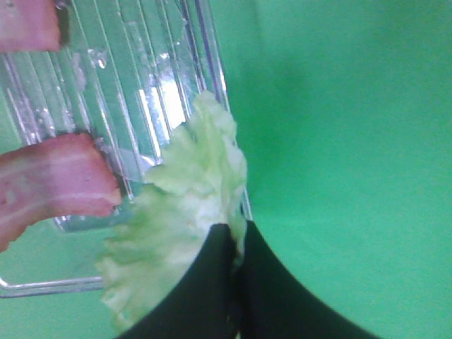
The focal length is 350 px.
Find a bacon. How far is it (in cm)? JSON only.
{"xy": [58, 176], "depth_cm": 19.8}
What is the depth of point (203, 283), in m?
0.08
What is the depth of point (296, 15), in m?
0.17
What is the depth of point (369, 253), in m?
0.20
